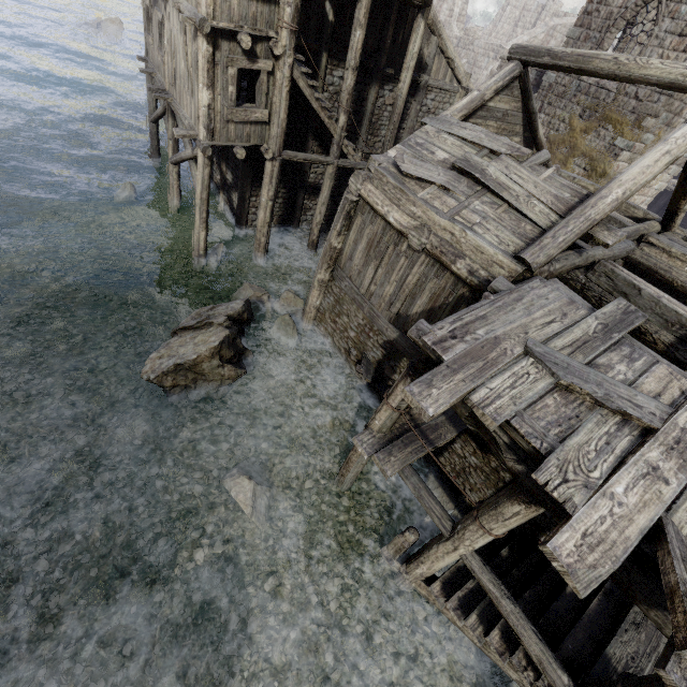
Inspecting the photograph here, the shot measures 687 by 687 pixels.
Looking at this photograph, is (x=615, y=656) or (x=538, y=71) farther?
(x=538, y=71)

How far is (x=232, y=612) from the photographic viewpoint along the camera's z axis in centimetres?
636

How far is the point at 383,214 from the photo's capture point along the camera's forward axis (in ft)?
26.3

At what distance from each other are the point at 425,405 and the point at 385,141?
502 inches

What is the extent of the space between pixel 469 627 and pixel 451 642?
157 centimetres

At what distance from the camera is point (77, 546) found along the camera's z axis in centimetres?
655

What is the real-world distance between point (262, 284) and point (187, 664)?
1076 centimetres

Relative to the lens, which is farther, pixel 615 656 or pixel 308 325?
pixel 308 325

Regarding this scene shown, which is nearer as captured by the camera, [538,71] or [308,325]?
[308,325]

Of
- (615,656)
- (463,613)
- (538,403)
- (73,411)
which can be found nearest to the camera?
(538,403)

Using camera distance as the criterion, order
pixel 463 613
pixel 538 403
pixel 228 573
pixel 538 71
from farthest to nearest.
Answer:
1. pixel 538 71
2. pixel 228 573
3. pixel 463 613
4. pixel 538 403

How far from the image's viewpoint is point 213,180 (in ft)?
57.9

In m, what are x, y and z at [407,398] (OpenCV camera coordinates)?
(0.79, 0.68, 4.23)

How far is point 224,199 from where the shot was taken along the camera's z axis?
645 inches

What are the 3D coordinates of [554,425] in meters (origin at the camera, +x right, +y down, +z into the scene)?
(2.45, 0.95, 3.99)

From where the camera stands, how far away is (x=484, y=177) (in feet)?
23.1

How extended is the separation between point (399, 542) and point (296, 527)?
2282 mm

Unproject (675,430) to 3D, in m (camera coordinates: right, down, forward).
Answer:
(3.78, 1.00, 3.91)

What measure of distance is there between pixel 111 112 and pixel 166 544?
27.2 metres

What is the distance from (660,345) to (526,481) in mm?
4719

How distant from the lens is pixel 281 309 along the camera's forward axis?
1217 centimetres

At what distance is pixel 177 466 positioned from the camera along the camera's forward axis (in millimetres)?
7965

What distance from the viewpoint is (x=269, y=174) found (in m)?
12.0
